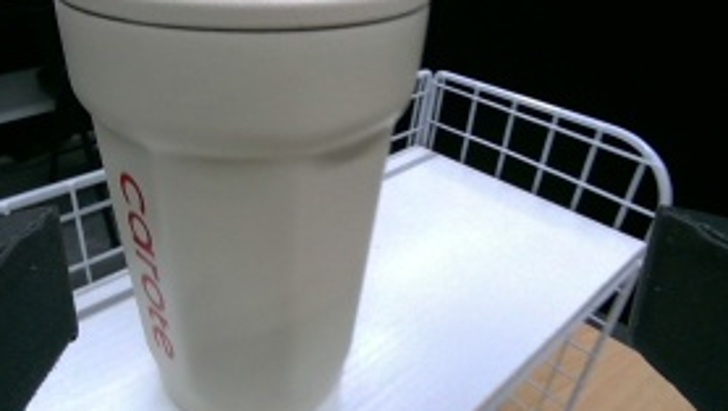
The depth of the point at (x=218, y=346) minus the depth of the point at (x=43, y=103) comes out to -154.4cm.
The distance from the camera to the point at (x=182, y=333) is 15.7cm.
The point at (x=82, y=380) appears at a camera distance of 19.3cm.
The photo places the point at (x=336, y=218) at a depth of 14.2cm.
